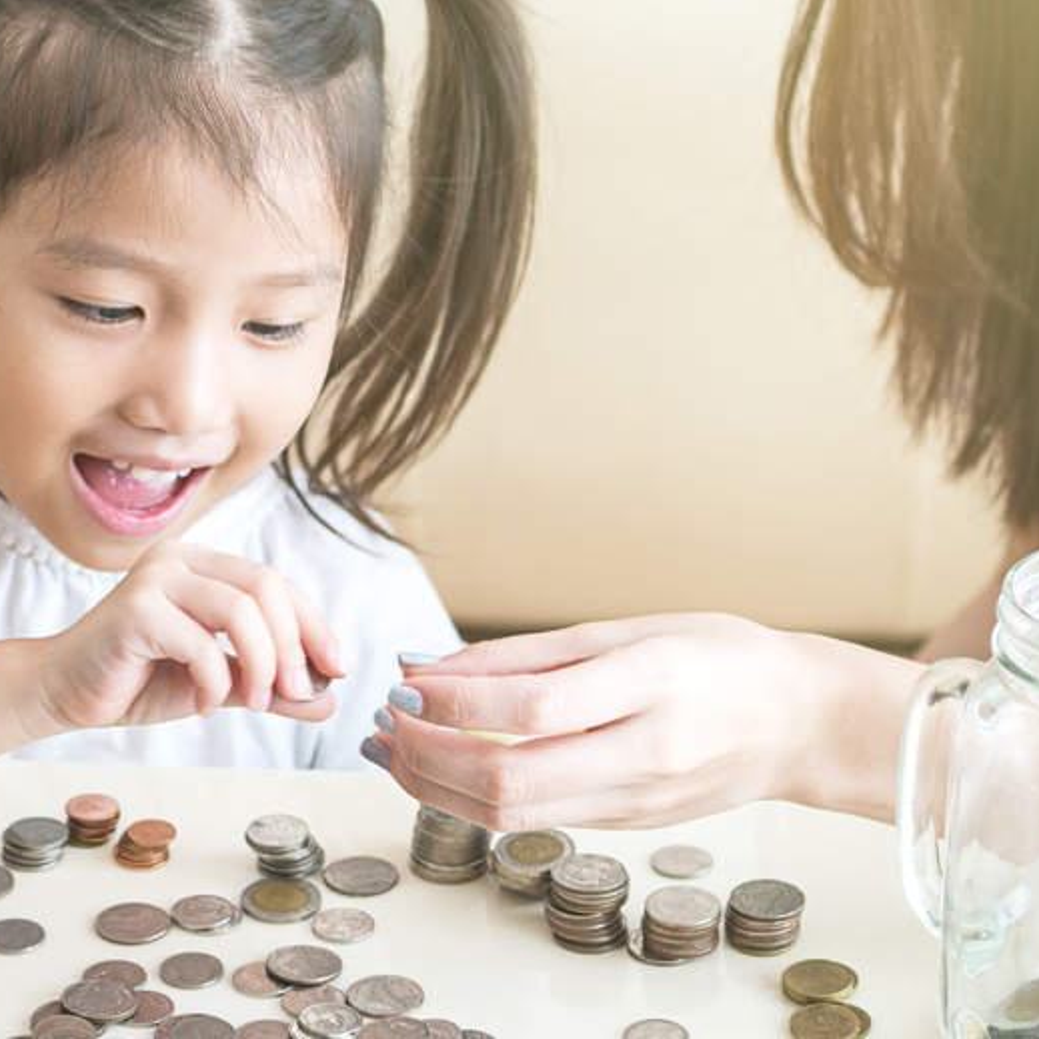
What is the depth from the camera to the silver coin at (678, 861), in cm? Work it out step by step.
Edge pixels: (649, 861), (714, 861)
Physical size across the view ≈ 3.2 cm
Size in the image = 714 - 649 = 65 px
Focal length ≈ 1980 px
Depth = focal length * physical size / size in the image = 1980 * 3.2 / 65 = 97.5 cm
